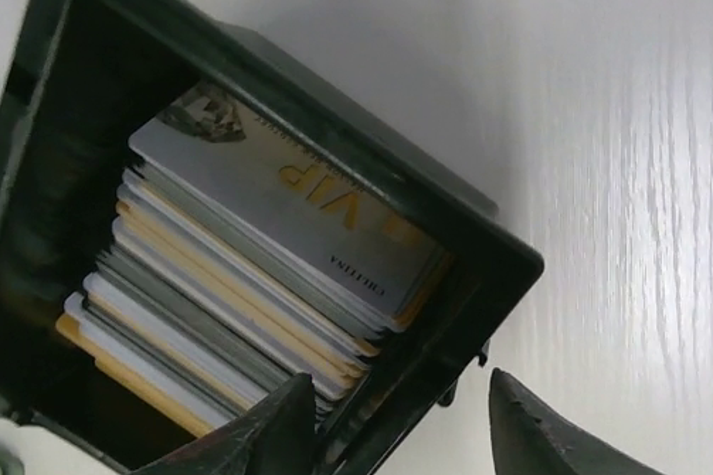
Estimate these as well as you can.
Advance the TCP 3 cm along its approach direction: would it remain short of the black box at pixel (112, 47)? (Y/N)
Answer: Y
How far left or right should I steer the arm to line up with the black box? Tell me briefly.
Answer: Roughly 6.7 cm to the left for the black box.
